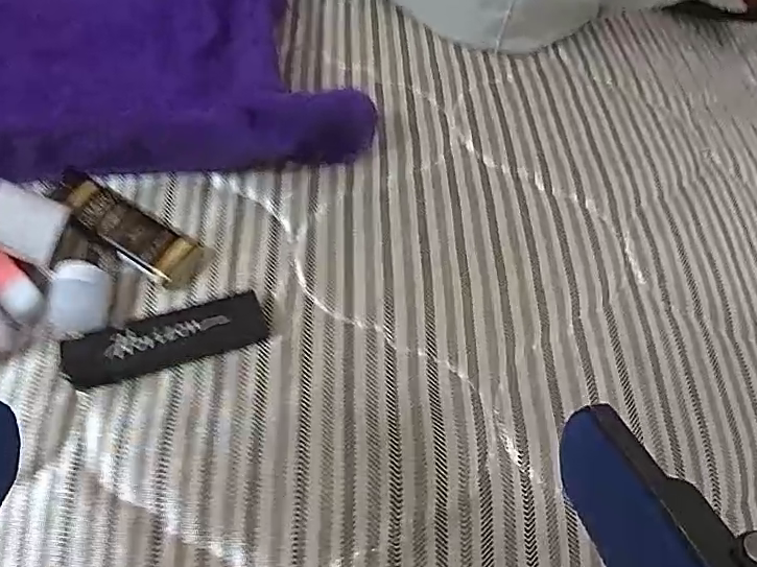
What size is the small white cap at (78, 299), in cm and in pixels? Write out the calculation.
Actual size ~ 3.0 cm
Edges: (77, 336), (81, 260)
Size in pixels = sqrt((81 - 77)**2 + (336 - 260)**2) = 76 px
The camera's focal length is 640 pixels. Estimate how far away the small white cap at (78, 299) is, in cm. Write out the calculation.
Distance = focal length * actual size / size in pixels = 640 * 3.0 / 76 = 25.3 cm
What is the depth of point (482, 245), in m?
0.269
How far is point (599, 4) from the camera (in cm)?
32.2
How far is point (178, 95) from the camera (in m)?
0.321
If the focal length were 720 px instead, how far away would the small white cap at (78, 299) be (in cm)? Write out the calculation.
Distance = focal length * actual size / size in pixels = 720 * 3.0 / 76 = 28.4 cm
